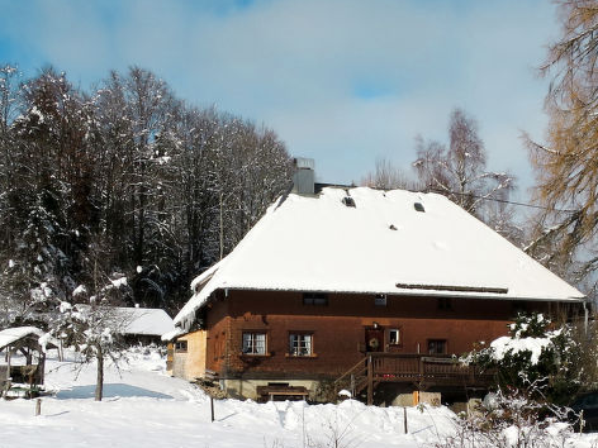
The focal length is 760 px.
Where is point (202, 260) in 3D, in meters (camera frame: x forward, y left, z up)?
(52.05, 6.42, -2.51)

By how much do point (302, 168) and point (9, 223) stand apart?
2216 cm

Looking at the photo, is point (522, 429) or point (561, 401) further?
point (561, 401)

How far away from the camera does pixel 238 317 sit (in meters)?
26.3

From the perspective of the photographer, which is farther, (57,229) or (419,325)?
(57,229)

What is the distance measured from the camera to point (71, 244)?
47681 mm

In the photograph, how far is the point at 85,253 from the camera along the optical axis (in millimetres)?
46146

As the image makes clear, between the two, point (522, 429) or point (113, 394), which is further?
point (113, 394)

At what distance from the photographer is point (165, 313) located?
47.4m

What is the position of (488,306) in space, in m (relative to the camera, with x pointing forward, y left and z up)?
(27.72, -7.03, -3.08)

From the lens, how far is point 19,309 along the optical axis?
3715 cm

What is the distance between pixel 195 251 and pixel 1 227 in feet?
39.9

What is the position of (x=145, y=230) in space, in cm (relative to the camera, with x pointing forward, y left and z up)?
(5092, 990, -56)

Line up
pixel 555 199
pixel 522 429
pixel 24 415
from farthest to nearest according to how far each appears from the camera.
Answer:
1. pixel 555 199
2. pixel 24 415
3. pixel 522 429

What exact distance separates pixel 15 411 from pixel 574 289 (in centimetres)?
1923

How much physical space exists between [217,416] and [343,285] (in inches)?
338

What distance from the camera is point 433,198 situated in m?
32.3

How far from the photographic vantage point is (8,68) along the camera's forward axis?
5028cm

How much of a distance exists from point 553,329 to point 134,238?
34.3 meters

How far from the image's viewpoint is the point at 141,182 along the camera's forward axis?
49.2 m

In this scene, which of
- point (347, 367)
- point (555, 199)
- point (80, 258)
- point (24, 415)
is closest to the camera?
point (24, 415)

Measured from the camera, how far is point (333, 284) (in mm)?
26223

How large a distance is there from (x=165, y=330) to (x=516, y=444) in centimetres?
4075
